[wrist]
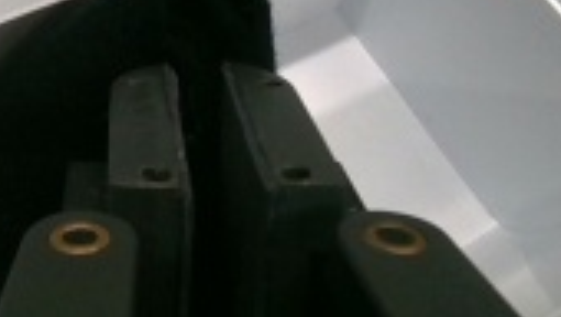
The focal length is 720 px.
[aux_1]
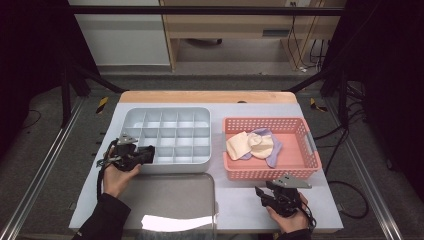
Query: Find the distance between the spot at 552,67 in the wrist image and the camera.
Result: About 151 mm
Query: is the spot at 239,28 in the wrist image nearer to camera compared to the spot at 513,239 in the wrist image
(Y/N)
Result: Y
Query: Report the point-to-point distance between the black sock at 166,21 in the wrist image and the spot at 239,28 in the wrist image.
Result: About 10 mm
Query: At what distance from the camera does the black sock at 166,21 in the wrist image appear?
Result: About 87 mm
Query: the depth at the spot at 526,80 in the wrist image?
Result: About 157 mm
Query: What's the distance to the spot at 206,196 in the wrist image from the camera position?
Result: About 88 mm
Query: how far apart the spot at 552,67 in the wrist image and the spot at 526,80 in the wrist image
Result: About 7 mm
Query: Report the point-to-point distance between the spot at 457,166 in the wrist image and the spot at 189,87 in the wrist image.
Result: About 111 mm
